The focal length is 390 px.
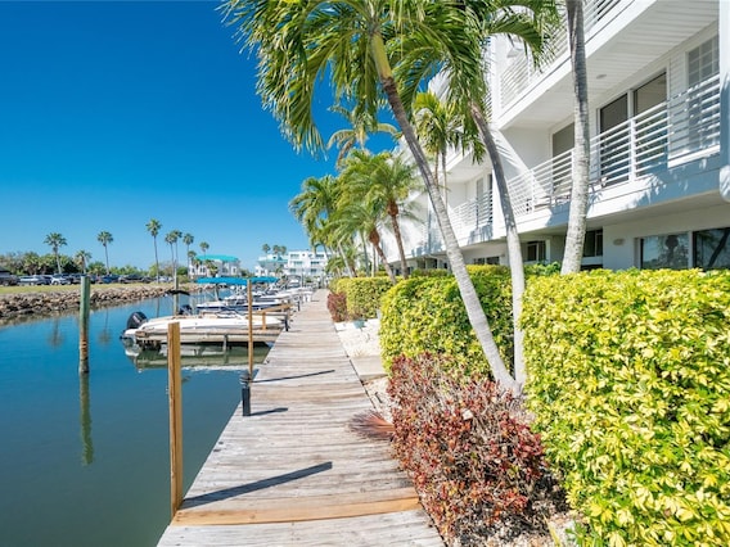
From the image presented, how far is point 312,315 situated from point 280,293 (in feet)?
60.2

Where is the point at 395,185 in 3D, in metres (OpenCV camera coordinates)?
(1.39, -4.04, 17.72)

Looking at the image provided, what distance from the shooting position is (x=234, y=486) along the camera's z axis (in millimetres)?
4599

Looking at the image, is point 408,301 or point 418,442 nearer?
point 418,442

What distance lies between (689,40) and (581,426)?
28.2 ft

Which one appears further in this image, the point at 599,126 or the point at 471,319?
the point at 599,126

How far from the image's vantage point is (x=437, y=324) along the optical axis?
6.49 meters

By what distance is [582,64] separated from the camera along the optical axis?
4.75 m

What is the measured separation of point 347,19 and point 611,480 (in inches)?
238

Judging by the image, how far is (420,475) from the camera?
3.89 metres

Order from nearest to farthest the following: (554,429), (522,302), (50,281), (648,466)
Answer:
(648,466) < (554,429) < (522,302) < (50,281)

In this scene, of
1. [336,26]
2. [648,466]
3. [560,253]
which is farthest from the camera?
[560,253]

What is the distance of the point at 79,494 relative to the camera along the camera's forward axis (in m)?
6.87

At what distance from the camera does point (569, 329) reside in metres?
3.41

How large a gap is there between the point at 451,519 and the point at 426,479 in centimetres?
43

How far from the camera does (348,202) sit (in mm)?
20514

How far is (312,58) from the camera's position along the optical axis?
5.64 m

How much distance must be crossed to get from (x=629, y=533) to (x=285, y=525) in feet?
9.74

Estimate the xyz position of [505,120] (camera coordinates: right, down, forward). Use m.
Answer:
(4.52, -4.93, 12.35)

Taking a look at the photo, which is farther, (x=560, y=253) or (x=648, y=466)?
(x=560, y=253)

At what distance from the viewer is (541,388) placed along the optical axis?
12.7 feet

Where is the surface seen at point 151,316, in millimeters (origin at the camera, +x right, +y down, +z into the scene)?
(-19782, 3989, 35990)

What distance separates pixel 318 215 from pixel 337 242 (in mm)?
9456
